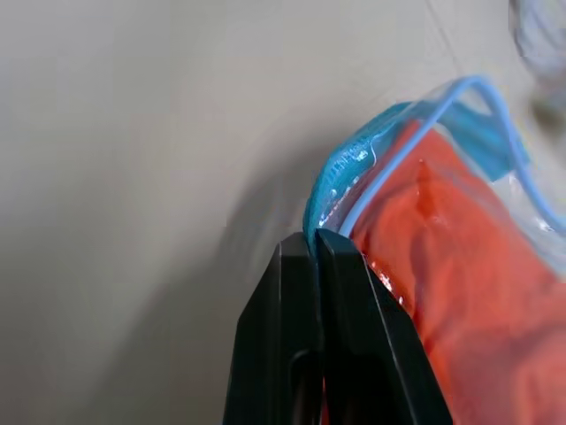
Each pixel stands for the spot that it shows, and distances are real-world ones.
Euclidean distance pixel [368, 152] to pixel [248, 166]: 5.7 centimetres.
pixel [253, 195] range from camera: 14.7 centimetres.
nearer to lens (pixel [141, 268] / pixel [248, 166]): Pixel [141, 268].
Euclidean distance pixel [230, 249] to pixel [206, 208]: 1.8 centimetres.
how much farther pixel [230, 249] is than pixel [303, 305]: 6.9 centimetres.
